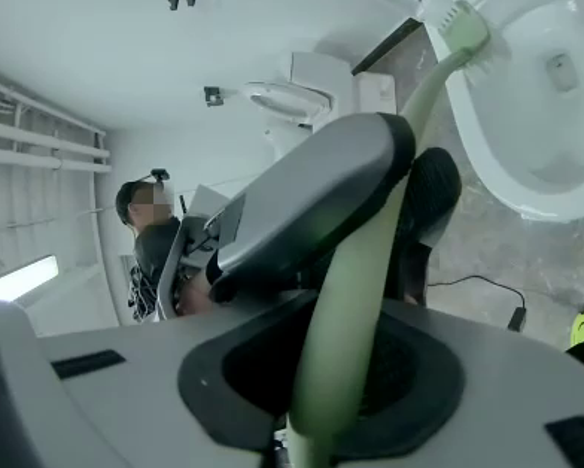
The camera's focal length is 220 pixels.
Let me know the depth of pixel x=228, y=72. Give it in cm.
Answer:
132.8 cm
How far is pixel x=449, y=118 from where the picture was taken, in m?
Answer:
0.764 m
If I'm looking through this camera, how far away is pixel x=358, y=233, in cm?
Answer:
8.6 cm
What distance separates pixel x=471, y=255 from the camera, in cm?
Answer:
80.1 cm
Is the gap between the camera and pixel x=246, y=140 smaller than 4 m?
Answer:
yep
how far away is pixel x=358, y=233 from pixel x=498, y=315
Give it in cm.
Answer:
106.8 cm
